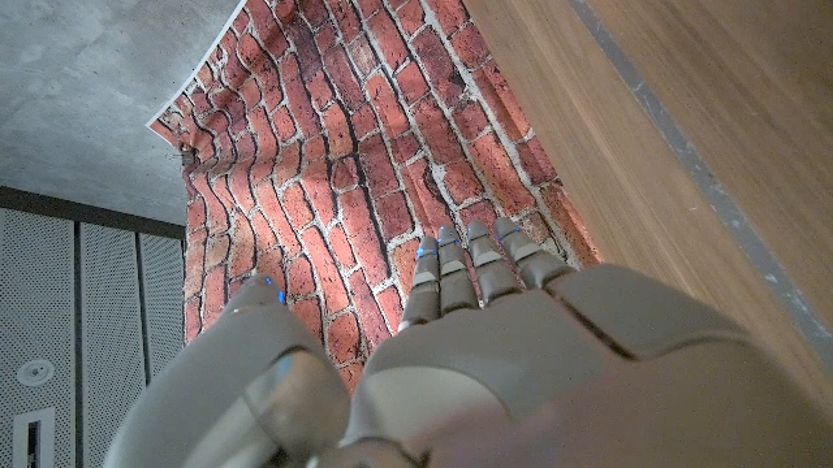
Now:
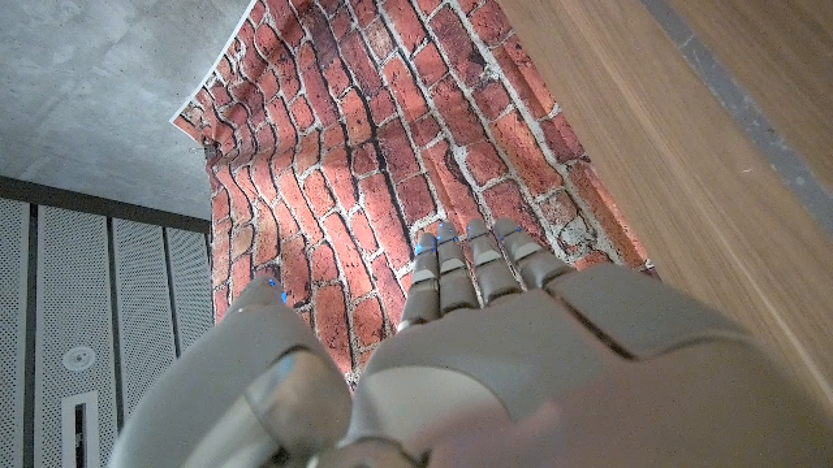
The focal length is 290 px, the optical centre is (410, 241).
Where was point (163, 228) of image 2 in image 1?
[136, 233]
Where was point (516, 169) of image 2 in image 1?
[492, 190]
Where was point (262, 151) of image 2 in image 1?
[241, 160]
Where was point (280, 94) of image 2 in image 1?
[262, 103]
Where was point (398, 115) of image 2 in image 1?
[380, 130]
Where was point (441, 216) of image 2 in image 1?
[419, 233]
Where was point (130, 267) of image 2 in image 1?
[98, 275]
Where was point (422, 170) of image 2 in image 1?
[401, 187]
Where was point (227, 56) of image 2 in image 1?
[208, 63]
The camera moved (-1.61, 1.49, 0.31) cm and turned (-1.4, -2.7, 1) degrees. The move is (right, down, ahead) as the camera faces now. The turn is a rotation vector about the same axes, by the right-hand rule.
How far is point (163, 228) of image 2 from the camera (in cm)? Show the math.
Same point in image 1: (136, 233)
Lens distortion: small
Without the rotation = (136, 233) rotated by (1.4, 2.7, -1) degrees = (160, 231)
Shift in x = 160 − 163 = -3 px, too small to triangulate
Depth ≈ 138.8 cm
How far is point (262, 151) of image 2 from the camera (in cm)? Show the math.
Same point in image 1: (241, 160)
Lens distortion: small
Without the rotation = (241, 160) rotated by (1.4, 2.7, -1) degrees = (256, 157)
Shift in x = 256 − 262 = -6 px, too small to triangulate
Depth ≈ 82.0 cm
